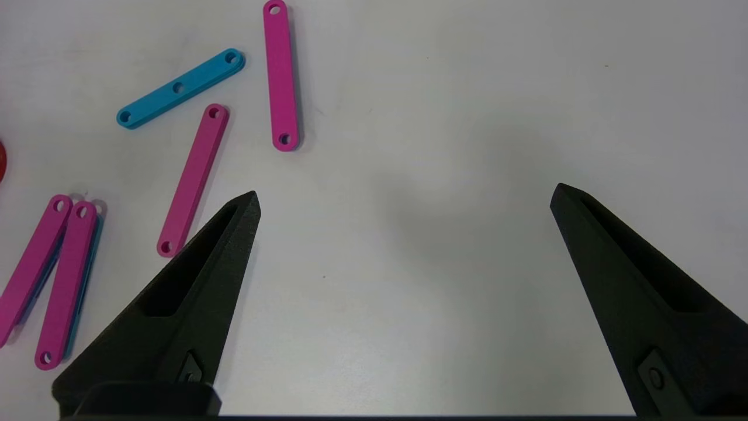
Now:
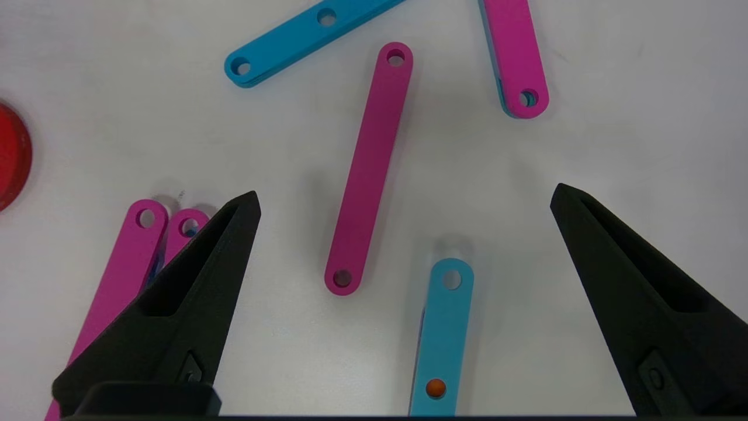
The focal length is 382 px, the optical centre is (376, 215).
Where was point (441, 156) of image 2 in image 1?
[239, 174]
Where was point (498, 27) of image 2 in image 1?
[272, 95]
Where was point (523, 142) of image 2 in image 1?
[290, 166]
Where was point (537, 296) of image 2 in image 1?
[287, 265]
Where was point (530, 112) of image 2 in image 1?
[286, 148]
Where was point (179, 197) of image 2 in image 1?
[85, 195]
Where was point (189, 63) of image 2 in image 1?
[100, 114]
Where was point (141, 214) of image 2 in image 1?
[57, 203]
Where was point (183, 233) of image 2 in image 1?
[81, 216]
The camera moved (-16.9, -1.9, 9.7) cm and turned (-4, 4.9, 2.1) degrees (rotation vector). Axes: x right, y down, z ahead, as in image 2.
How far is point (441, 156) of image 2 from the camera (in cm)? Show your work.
Match in image 1: (239, 174)
Lens distortion: small
Corrected for the turn = (239, 174) rotated by (4, -4.9, -2.1) degrees = (197, 151)
Disparity in x = 197 - 441 = -244 px
Pixels from centre = 197 - 376 = -179 px
Depth = (focal length * move right - pixels from centre * move ahead) / disparity = (382 * (-16.9) - (-179) * 9.7) / (-244) = (-6455.8 - (-1736.3)) / (-244) = -4719.5 / (-244) = 19.3 cm
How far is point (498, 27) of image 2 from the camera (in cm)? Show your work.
Match in image 1: (272, 95)
Lens distortion: small
Corrected for the turn = (272, 95) rotated by (4, -4.9, -2.1) degrees = (228, 66)
Disparity in x = 228 - 498 = -270 px
Pixels from centre = 228 - 376 = -148 px
Depth = (focal length * move right - pixels from centre * move ahead) / disparity = (382 * (-16.9) - (-148) * 9.7) / (-270) = (-6455.8 - (-1435.6)) / (-270) = -5020.2 / (-270) = 18.6 cm
